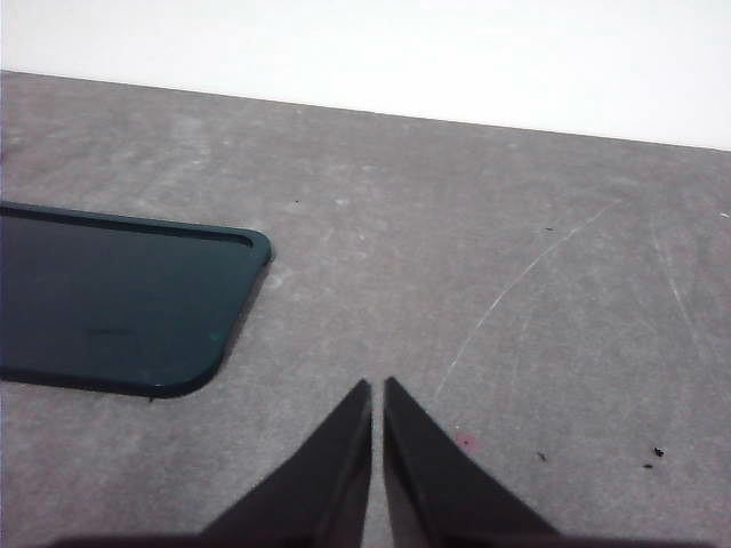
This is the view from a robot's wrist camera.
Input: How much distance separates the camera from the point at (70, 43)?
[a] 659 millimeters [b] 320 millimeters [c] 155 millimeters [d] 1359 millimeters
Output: a
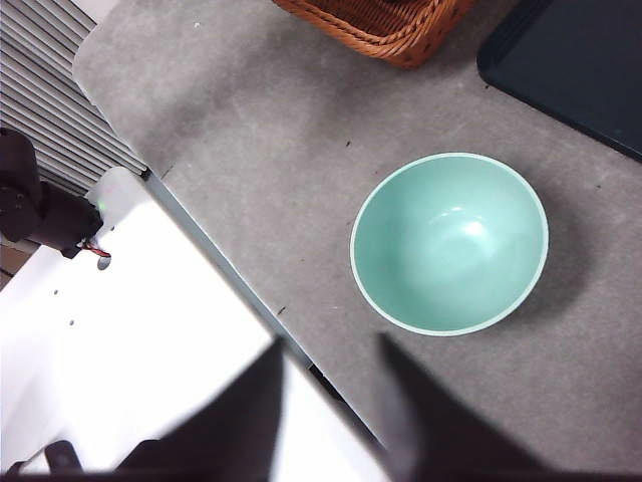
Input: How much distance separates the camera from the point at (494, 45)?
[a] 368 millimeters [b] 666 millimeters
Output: a
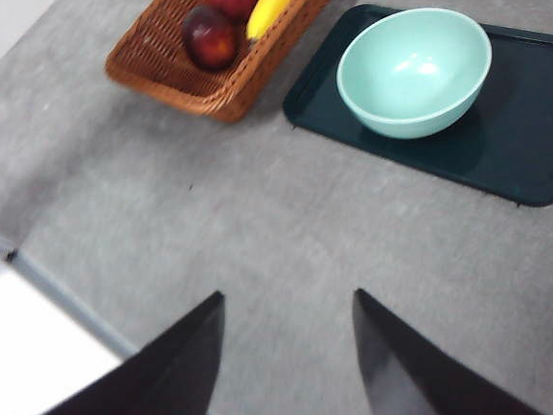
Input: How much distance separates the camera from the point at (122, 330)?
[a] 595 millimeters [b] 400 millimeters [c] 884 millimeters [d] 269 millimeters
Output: b
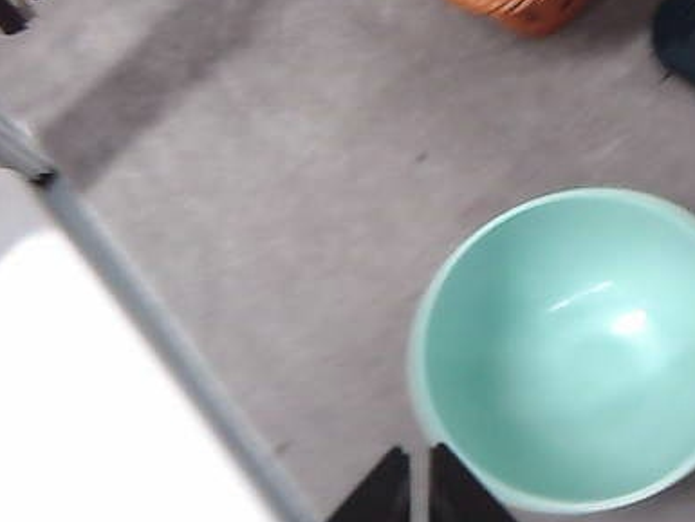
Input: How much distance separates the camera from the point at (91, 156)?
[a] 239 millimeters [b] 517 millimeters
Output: b
